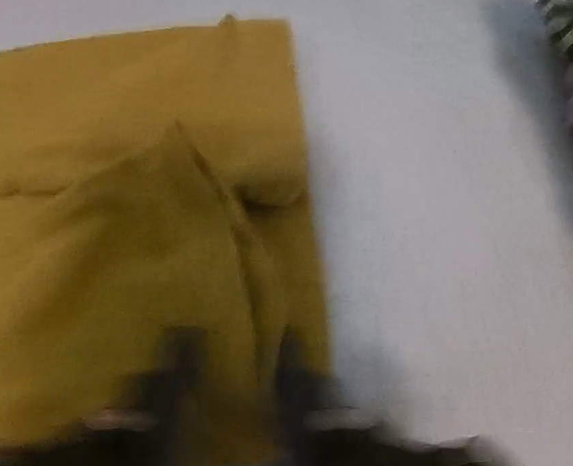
From where the picture was taken, the spot at pixel <419, 278> is about 0.183 metres away.
The distance between the lens and the spot at pixel <411, 365> is 0.165 metres.
The distance from the camera to the spot at pixel <421, 428> comes out to 0.154 metres.
Along the camera's viewing axis, the spot at pixel <290, 219> is 0.171 metres out.
The actual distance between the spot at pixel <389, 365> and the spot at pixel <406, 403> is close to 0.018 metres.
Along the camera's viewing axis, the spot at pixel <389, 365> is 0.165 metres out.
